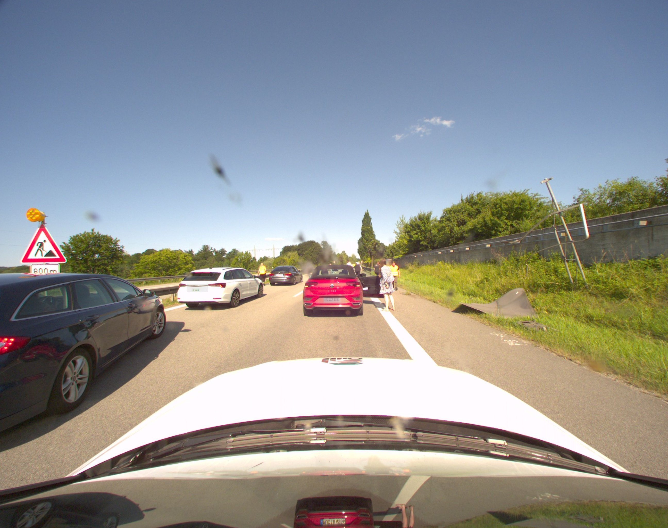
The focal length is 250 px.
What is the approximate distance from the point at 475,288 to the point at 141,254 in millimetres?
48107

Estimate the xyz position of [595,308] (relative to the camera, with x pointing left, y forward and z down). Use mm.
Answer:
(-6662, 6491, 1183)

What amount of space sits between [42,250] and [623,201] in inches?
719

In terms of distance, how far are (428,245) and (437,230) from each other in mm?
7197

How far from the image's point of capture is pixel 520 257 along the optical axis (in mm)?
11191

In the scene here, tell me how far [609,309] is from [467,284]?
6.65 metres

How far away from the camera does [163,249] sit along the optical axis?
4143cm

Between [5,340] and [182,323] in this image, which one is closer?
[5,340]

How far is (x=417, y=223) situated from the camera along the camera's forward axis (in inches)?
1157

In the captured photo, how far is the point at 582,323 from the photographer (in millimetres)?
6330

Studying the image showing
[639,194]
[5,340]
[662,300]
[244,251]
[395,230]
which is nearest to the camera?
[5,340]

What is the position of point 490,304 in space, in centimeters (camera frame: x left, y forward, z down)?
(-569, 938, 154)

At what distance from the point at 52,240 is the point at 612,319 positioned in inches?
559

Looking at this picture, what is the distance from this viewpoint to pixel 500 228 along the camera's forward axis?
1537cm

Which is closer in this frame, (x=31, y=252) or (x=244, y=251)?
(x=31, y=252)

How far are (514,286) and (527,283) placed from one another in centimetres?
67

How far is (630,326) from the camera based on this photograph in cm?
545

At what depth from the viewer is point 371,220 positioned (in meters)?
65.8

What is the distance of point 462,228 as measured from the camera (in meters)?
19.7

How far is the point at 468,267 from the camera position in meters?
15.4

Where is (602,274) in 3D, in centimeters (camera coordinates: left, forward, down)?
(-760, 721, 35)

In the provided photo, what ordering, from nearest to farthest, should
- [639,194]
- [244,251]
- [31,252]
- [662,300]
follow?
[662,300]
[31,252]
[639,194]
[244,251]
